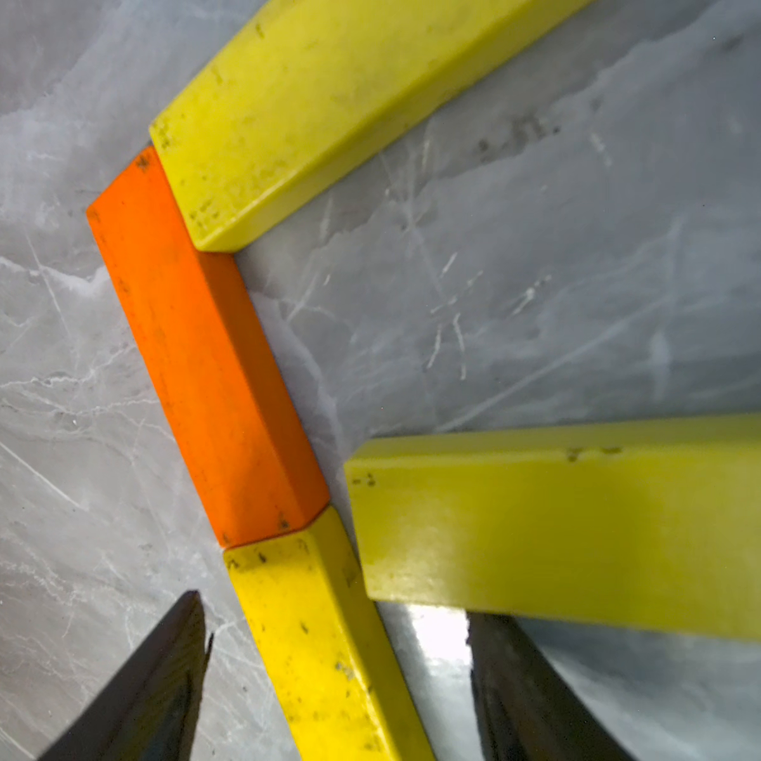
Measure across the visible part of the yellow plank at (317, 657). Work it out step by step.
Real size ≈ 3.2 cm
Edge pixels: (270, 676), (384, 631)
Apparent size = √((384 - 270)² + (676 - 631)²) = 123 px
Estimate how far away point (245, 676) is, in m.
0.136
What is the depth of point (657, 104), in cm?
7.0
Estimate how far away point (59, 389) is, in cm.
15.2
